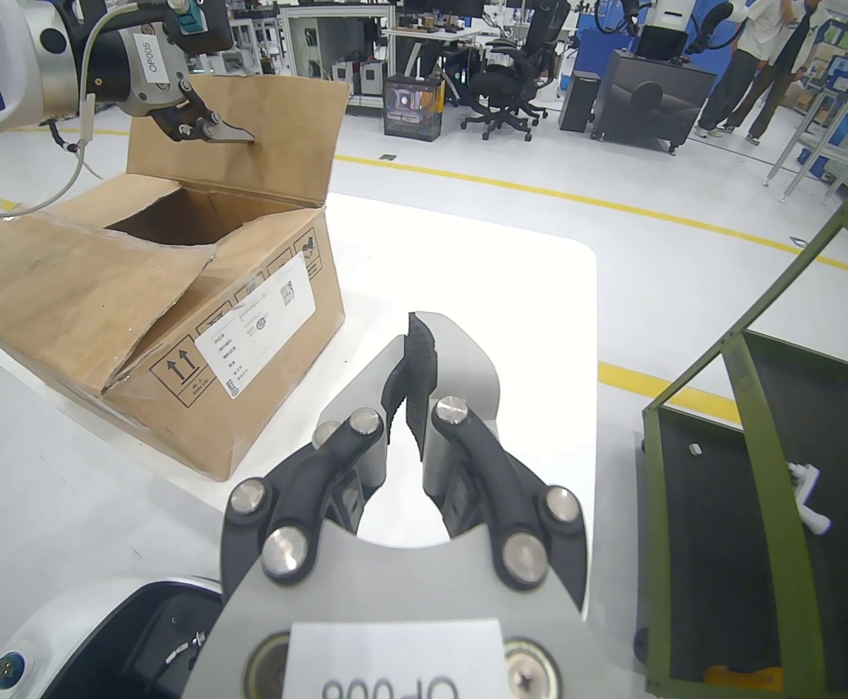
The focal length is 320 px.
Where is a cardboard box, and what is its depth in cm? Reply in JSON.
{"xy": [175, 297], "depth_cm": 20.6}
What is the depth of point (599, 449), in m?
0.967
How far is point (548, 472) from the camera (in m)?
0.303
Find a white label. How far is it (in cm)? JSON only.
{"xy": [254, 331], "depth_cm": 27.9}
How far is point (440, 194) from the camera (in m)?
2.113
